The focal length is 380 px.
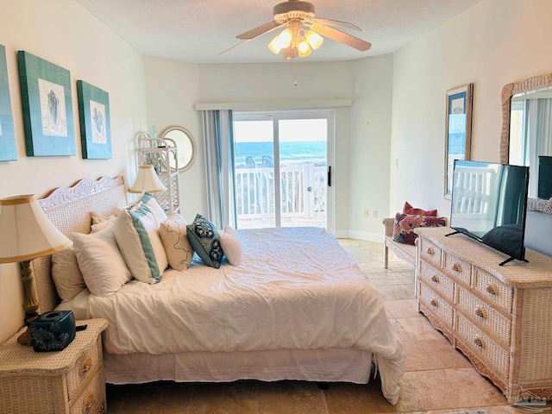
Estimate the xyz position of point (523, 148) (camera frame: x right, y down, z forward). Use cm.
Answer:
(171, -40, 261)

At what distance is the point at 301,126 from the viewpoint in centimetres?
563

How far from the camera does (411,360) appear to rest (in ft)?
8.51

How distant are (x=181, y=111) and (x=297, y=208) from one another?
7.26 ft

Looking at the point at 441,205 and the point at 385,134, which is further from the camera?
the point at 385,134

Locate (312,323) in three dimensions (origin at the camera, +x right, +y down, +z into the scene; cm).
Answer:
(21, 67, 218)

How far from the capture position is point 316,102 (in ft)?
17.8

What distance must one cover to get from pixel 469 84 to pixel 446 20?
780 mm

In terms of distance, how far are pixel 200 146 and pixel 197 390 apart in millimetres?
3668

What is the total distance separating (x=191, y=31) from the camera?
3.72 m

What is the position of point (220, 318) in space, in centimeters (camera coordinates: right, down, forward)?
(-32, 64, 216)

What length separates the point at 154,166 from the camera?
4.59 meters

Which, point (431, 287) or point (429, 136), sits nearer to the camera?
point (431, 287)

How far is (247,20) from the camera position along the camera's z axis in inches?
135

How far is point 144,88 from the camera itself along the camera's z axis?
15.9ft

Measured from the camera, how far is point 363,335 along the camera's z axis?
2146 millimetres

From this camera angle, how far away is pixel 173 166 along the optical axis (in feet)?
17.3

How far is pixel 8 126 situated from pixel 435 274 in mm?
2985

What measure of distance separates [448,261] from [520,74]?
4.68ft

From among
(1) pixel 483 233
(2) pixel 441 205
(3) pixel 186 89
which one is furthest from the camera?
(3) pixel 186 89

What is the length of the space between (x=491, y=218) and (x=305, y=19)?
178 centimetres

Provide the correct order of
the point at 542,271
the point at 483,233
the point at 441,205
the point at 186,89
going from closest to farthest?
1. the point at 542,271
2. the point at 483,233
3. the point at 441,205
4. the point at 186,89

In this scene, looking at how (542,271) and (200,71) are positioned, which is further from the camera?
(200,71)
